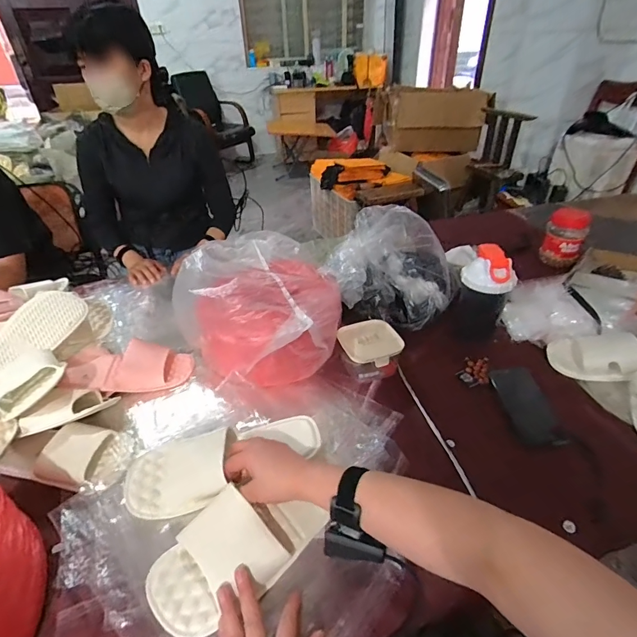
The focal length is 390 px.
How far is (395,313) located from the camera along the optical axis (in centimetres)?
86.9

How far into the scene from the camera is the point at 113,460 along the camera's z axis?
0.594 metres

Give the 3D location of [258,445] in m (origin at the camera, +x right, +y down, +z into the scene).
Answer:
(-0.083, 0.175, 0.532)

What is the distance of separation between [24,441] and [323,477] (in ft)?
1.756

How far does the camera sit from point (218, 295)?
0.726 meters

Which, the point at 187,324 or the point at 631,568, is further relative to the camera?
the point at 631,568

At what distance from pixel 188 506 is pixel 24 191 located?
1.475 meters

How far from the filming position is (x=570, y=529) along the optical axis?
50.8 cm

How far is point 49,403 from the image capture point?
0.646m

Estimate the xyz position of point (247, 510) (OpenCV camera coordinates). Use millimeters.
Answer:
(-88, 238, 479)

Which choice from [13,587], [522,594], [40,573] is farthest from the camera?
[40,573]

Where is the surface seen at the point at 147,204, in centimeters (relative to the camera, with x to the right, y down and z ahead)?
(-57.6, -38.3, 129.8)

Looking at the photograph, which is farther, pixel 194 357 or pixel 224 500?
pixel 194 357

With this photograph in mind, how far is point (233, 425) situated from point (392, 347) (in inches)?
12.35

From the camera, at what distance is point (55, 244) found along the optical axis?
5.153ft

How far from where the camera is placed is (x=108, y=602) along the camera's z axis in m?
0.453

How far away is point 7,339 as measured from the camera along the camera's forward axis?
712 millimetres

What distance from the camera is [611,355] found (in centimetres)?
77.5

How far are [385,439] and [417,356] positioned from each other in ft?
0.816

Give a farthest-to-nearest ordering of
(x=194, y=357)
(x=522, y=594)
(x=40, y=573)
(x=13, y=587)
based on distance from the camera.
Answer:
1. (x=194, y=357)
2. (x=40, y=573)
3. (x=13, y=587)
4. (x=522, y=594)

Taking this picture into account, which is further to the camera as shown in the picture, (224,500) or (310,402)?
(310,402)

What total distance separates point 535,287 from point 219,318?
2.658ft

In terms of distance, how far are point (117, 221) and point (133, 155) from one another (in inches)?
9.62
